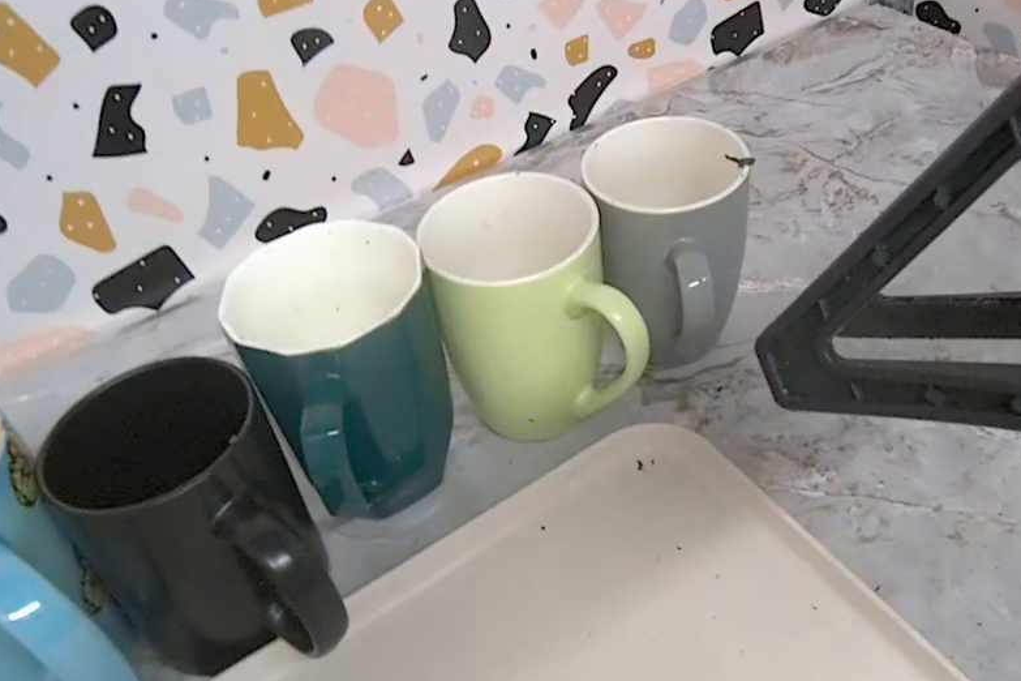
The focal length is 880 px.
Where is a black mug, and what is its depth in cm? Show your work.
Position in the image: (171, 440)
Edges: (118, 376), (247, 653)
Size in the image = sqrt((247 - 118)**2 + (653 - 376)**2) = 306 px
True size ~ 11.7 cm
Distance = focal length * true size / size in the image = 880 * 11.7 / 306 = 33.6 cm
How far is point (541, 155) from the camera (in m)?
0.65
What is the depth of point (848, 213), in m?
0.55
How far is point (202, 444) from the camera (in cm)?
37.5
